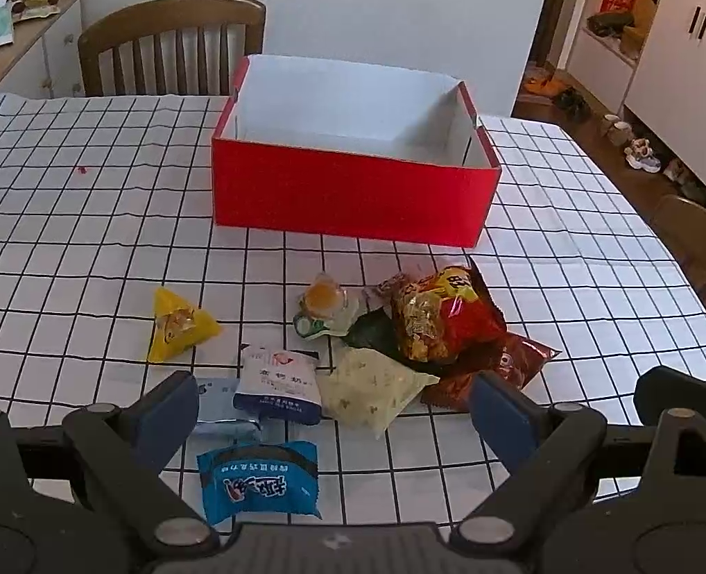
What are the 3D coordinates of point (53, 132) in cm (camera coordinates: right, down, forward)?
(-40.9, -20.5, 60.1)

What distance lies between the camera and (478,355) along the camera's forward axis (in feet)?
1.307

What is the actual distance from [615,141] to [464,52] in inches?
58.93

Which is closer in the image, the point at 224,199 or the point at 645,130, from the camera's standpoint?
the point at 224,199

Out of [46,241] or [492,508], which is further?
[46,241]

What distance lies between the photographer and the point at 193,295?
453 mm

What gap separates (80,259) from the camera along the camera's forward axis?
459 mm

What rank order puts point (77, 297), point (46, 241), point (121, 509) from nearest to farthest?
point (121, 509)
point (77, 297)
point (46, 241)

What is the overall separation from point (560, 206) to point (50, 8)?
1095 millimetres

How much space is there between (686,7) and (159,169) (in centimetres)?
250.6

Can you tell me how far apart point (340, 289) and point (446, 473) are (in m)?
0.176

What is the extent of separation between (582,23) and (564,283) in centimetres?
293.9

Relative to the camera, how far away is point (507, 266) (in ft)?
1.762

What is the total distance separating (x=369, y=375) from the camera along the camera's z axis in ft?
1.225

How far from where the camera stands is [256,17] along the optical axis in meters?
1.053

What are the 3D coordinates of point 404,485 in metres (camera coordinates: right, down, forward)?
(0.038, 0.144, 0.356)

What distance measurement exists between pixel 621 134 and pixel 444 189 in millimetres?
2410

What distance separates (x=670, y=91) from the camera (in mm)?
2070

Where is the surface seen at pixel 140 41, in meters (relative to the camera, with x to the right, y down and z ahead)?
(-0.461, -0.529, 0.969)

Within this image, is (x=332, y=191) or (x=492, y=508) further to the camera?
(x=332, y=191)

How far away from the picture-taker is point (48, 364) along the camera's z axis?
0.375 m

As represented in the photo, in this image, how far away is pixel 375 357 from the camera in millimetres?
385

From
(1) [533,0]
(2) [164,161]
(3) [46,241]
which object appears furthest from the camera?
(1) [533,0]
